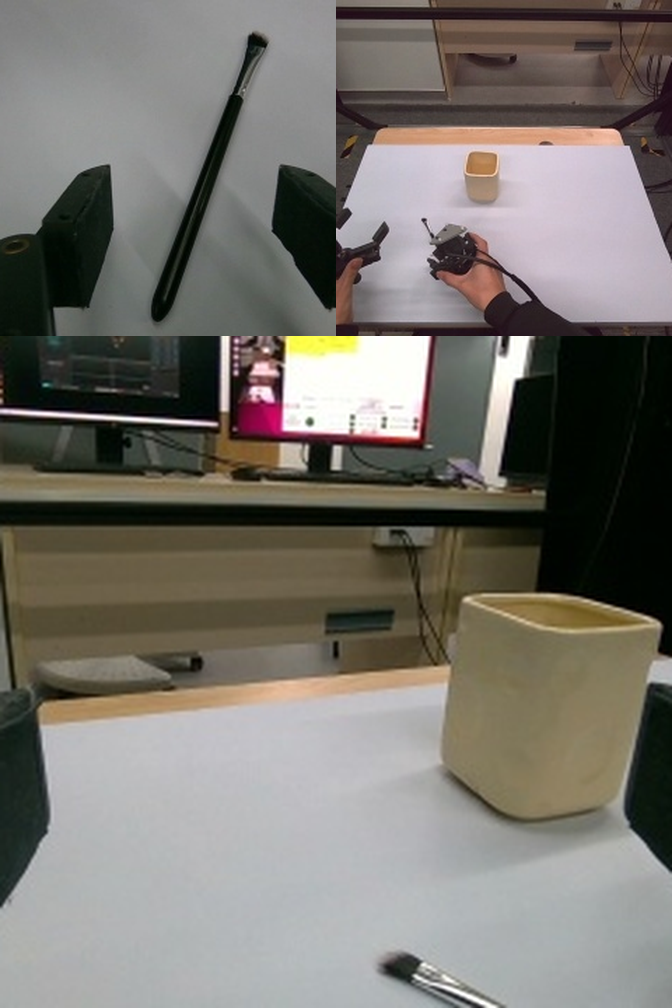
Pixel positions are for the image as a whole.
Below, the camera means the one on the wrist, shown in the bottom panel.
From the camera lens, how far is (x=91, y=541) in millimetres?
1335

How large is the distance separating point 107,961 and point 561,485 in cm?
152.4

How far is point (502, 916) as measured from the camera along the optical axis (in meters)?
0.267

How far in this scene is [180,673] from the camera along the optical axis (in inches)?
87.29

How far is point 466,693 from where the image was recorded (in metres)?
0.349

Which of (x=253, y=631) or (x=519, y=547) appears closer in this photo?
(x=253, y=631)

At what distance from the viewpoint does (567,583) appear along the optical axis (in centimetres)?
158.1

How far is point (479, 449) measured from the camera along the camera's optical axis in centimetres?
368.0

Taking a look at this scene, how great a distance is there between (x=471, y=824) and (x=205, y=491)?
3.946 feet

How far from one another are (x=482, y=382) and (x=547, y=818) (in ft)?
12.218

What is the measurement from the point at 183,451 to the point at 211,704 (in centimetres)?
176.3

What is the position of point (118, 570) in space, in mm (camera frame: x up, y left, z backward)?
(241, 512, -1386)

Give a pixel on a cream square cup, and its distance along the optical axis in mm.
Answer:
(547,701), 309 mm

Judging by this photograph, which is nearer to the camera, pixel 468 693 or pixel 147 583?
pixel 468 693

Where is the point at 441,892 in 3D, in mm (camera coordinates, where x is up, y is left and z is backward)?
(-99, -46, -278)

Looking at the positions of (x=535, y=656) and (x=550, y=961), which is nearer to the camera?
(x=550, y=961)

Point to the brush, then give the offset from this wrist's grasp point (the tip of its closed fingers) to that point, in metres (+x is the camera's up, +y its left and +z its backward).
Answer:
[435,980], offset (-0.107, -0.038, -0.114)

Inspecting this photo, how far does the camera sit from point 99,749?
37.4 cm

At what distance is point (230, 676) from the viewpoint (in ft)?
7.356
